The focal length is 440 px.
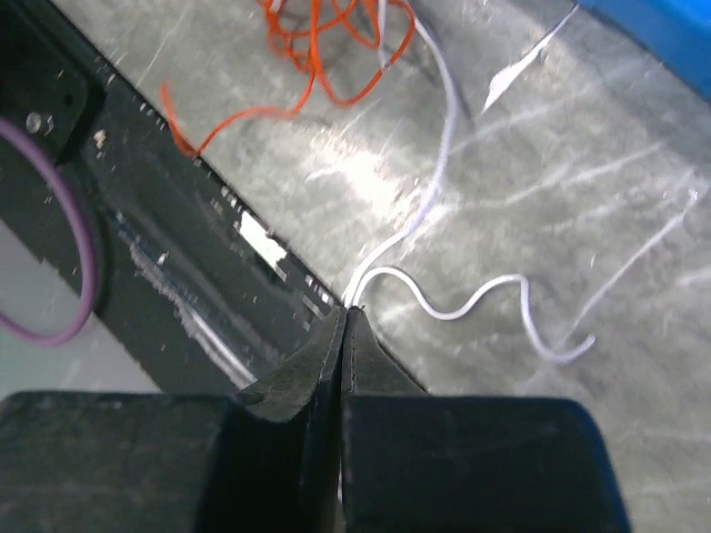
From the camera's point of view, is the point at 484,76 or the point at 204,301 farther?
the point at 204,301

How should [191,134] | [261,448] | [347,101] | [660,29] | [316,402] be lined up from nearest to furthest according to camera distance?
[261,448], [316,402], [660,29], [347,101], [191,134]

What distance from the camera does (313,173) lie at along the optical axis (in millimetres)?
200

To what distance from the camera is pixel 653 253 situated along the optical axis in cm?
15.9

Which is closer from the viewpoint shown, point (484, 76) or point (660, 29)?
point (660, 29)

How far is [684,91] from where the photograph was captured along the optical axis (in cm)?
14.8

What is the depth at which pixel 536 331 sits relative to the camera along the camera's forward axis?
0.178m

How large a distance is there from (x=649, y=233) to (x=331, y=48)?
14.7cm

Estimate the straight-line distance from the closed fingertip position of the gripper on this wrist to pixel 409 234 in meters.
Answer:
0.057

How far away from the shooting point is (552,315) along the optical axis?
0.575 ft

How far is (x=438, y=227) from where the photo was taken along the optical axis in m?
0.184

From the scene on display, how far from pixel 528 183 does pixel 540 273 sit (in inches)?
1.42

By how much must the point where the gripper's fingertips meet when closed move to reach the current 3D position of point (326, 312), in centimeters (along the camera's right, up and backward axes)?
(-1.3, -0.5, -5.9)

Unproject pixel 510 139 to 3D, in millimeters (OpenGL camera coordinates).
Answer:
(57, 49, -169)

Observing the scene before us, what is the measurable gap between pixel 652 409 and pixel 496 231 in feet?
0.301

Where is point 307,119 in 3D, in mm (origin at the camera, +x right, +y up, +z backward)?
(-26, 65, -196)

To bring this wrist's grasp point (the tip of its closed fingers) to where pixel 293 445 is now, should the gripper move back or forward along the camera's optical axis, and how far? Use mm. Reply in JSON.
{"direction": "back", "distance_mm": 102}

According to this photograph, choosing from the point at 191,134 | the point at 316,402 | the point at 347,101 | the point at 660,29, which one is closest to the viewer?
the point at 316,402

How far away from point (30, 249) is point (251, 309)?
157mm

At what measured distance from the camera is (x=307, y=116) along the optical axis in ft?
0.643

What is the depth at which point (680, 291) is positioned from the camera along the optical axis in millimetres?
158

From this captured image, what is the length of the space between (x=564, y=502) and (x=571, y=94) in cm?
16.5

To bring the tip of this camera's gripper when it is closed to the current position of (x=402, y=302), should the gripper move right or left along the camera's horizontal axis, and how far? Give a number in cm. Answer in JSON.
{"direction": "right", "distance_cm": 2.2}

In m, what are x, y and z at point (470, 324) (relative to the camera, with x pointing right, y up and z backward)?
(0.045, -0.026, -0.187)

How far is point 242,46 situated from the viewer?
0.659ft

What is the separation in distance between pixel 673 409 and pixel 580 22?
0.149 m

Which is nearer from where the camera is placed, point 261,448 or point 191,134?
point 261,448
